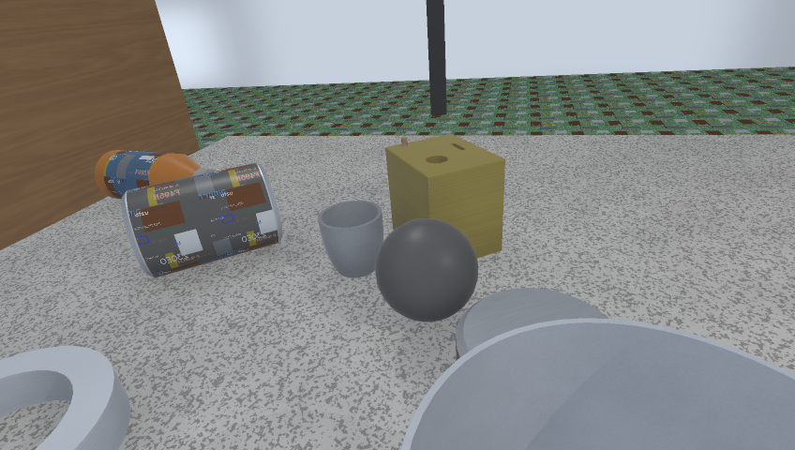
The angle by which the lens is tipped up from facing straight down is 62 degrees.
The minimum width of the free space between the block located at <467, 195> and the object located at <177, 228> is 3.8in.
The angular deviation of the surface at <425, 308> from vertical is 11 degrees.
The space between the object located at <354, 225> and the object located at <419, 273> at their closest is 1.0in.
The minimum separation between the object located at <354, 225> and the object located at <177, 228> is 1.8in.
